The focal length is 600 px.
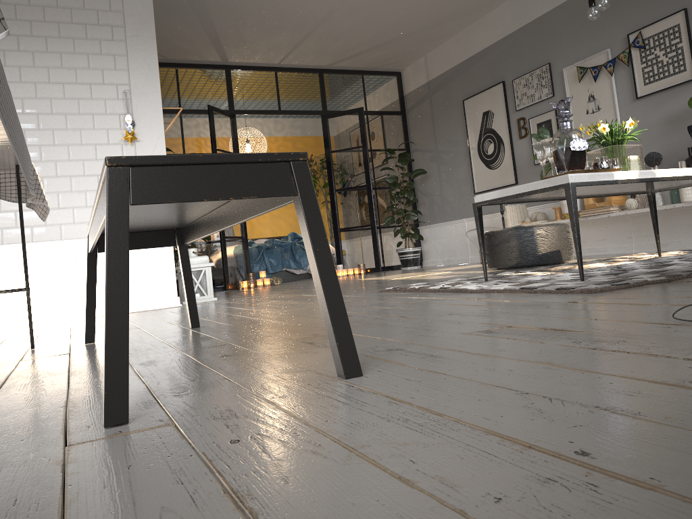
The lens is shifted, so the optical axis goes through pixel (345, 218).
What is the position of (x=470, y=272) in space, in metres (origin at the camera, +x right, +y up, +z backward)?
(1.11, -0.48, -5.33)

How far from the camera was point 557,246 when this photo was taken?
4.87 meters

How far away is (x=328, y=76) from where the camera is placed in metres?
8.68

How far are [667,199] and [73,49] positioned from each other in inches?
201

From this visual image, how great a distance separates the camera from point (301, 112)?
842 centimetres

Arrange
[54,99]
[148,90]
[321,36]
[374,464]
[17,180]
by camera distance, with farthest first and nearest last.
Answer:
1. [321,36]
2. [148,90]
3. [54,99]
4. [17,180]
5. [374,464]

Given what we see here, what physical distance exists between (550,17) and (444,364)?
6.05m

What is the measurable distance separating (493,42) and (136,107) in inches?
173

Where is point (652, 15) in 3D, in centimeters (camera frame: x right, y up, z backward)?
(270, 179, -527)

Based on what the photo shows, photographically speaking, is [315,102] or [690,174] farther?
[315,102]

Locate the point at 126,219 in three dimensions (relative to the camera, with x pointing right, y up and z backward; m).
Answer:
(-0.39, 0.00, -1.05)

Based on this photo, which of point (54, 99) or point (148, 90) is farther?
point (148, 90)

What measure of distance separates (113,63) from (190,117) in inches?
120

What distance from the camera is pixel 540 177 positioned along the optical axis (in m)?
6.03

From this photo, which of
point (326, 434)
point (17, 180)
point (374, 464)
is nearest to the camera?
point (374, 464)

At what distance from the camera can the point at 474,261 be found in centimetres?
783

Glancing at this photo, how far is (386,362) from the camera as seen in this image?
1277mm

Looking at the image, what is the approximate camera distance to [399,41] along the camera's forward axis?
787 centimetres

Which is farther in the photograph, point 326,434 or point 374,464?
point 326,434

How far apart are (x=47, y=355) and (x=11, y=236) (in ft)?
8.32

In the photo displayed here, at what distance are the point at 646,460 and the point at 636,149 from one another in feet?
9.99

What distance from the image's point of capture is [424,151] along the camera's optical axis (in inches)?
345

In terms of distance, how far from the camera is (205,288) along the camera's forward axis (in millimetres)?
5093
